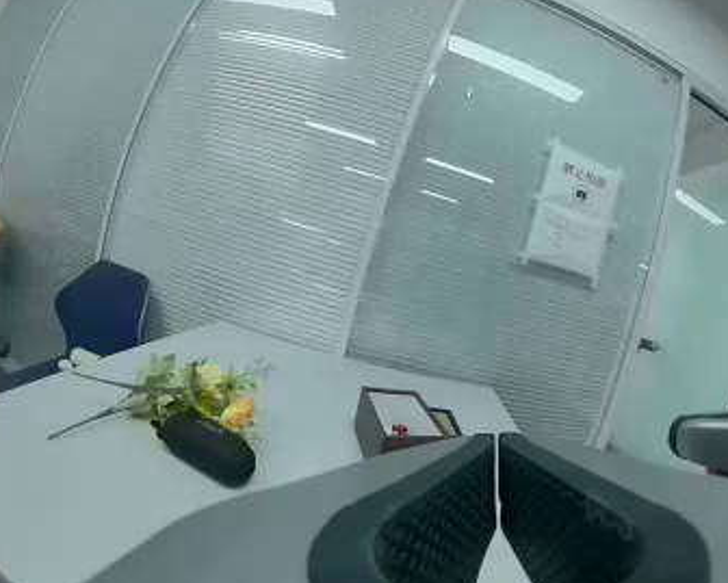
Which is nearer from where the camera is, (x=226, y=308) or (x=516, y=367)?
(x=516, y=367)

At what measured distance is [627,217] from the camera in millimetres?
992

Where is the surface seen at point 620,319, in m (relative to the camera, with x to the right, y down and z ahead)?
(1.005, 0.128, 1.030)

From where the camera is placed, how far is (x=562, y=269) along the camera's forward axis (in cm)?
105.1

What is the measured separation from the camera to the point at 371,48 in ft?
3.605

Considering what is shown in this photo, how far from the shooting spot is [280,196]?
1.178m

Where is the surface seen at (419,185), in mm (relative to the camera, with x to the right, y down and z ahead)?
(177, -371, 1110)

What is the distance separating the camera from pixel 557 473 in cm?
6.8

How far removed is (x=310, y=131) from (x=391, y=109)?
0.293 m

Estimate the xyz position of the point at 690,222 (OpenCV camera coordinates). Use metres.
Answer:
(1.489, -0.336, 0.997)

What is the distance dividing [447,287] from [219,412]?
0.806m

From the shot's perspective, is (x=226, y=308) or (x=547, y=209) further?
(x=226, y=308)

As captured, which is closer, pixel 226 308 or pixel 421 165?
pixel 421 165

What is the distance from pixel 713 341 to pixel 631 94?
4.373 ft

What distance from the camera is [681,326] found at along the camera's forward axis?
1.031 meters

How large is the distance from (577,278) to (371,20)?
1.305 m

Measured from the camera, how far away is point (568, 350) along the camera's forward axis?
107.1 cm

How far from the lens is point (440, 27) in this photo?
3.449 feet

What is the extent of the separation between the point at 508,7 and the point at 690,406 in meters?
2.118

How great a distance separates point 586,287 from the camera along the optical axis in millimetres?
1042

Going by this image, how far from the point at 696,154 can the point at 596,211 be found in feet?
2.644
